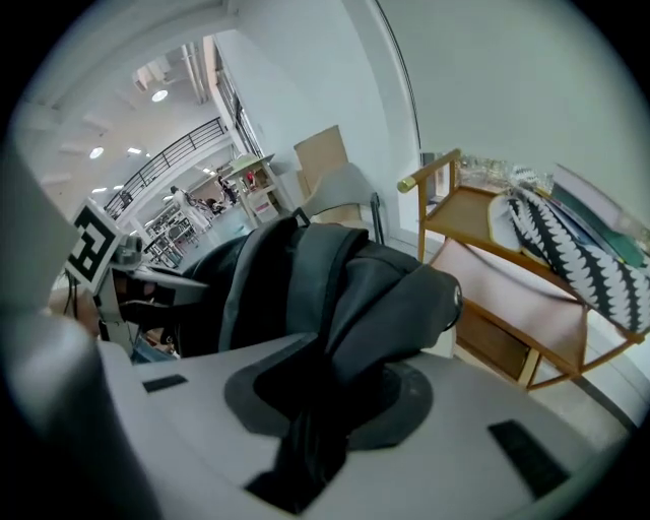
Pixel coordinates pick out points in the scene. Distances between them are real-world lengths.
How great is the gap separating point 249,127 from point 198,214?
2631 millimetres

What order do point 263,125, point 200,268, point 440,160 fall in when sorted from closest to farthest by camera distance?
point 200,268, point 440,160, point 263,125

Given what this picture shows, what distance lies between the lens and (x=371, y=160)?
703 millimetres

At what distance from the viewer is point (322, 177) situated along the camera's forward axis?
0.925 m

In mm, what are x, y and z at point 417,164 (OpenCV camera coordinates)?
(474, -520, 685)

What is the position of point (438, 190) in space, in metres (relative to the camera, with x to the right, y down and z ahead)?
(0.692, -0.447, 0.817)

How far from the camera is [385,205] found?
81.5 cm

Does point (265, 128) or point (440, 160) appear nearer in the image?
point (440, 160)

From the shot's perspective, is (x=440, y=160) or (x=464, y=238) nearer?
(x=464, y=238)

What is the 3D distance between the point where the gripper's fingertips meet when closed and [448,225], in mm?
378

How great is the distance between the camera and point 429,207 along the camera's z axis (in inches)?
31.65

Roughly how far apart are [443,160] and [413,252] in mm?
579

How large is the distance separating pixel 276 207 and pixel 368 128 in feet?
6.866

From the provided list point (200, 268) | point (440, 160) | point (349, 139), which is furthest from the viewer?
point (349, 139)

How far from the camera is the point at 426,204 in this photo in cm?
34.5

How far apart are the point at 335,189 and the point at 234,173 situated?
1050mm

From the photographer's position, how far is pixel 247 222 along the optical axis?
2437 millimetres

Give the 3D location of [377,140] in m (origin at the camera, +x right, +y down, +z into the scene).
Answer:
(0.217, -0.555, 0.591)

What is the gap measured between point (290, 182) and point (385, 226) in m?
1.168

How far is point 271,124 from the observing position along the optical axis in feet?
4.289

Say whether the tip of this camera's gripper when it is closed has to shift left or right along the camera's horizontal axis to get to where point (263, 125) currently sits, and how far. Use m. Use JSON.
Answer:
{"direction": "left", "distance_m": 0.842}

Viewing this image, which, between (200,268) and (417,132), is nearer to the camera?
(200,268)

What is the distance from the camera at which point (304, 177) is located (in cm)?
137.5

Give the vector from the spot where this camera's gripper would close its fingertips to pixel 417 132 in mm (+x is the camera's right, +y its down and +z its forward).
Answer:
(442, -688, 463)

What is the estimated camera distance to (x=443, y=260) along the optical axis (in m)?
0.503

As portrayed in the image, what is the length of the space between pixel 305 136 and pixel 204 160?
234.53 inches
